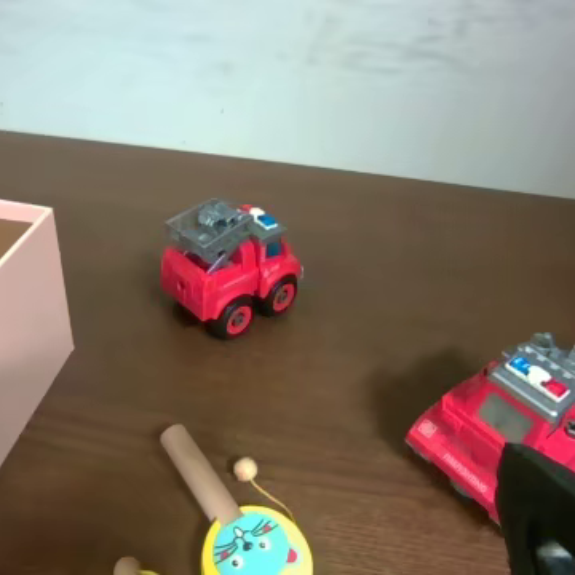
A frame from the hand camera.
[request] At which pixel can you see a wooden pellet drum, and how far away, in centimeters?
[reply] <232, 519>, 24.3cm
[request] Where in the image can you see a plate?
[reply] plate not found
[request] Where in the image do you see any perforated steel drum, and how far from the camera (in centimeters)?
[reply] not in this picture
